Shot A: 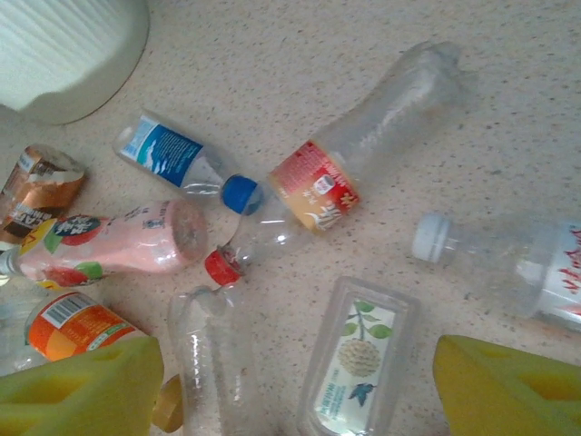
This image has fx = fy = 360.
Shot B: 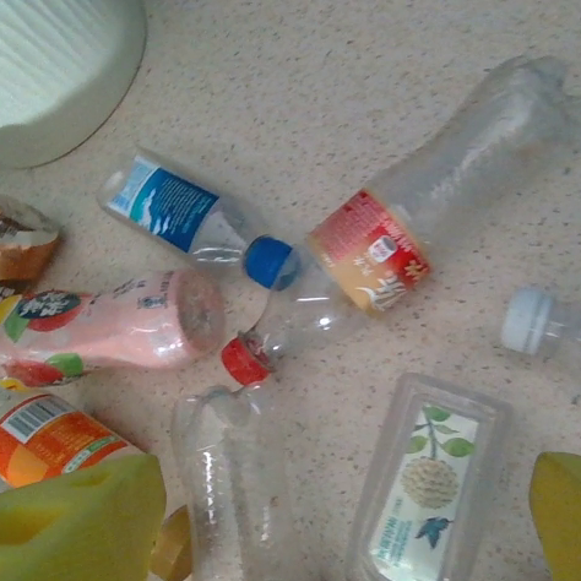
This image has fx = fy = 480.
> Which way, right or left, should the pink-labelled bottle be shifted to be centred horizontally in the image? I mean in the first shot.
Right.
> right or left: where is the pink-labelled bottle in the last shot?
Left.
